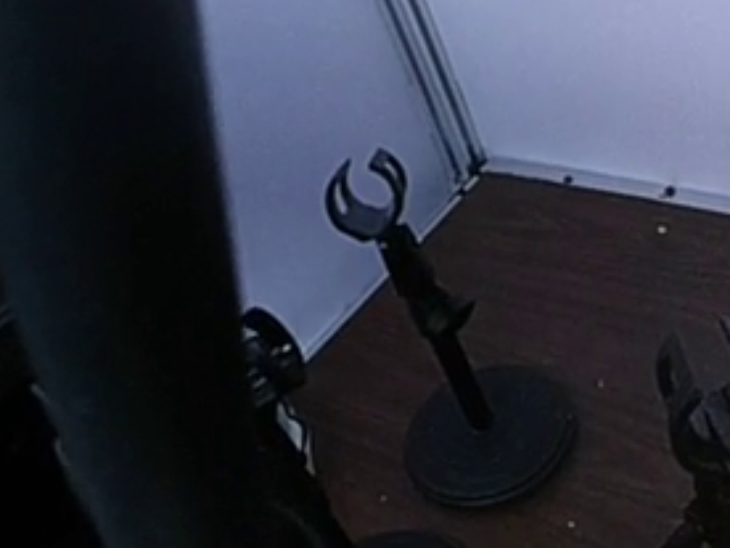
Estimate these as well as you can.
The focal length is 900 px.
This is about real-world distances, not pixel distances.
- So how far is the spot at (675, 509) from the spot at (699, 488)? No need to be exact.
- around 19cm
- Give me the depth of the spot at (675, 509). No need to be exact.
- around 50cm
- how far away is the spot at (511, 334) from the camera in this shot
No need to be exact.
- around 66cm
- From the camera's point of view, which is nearer: the spot at (51, 271) or the spot at (699, 488)?
- the spot at (51, 271)
- Distance of the spot at (477, 295) from the lens? No need to be exact.
- around 71cm
